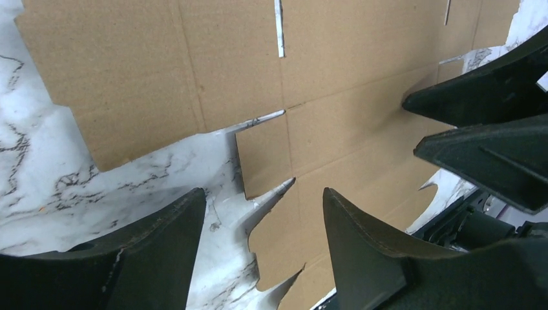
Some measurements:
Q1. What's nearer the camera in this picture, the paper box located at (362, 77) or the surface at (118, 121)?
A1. The surface at (118, 121)

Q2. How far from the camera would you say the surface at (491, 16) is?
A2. 28.5 centimeters

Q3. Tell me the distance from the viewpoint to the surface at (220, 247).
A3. 17.7 centimeters

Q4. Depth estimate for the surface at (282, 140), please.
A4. 17.6 centimeters

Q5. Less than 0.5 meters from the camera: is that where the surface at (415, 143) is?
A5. Yes

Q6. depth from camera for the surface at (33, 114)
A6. 10.3 centimeters

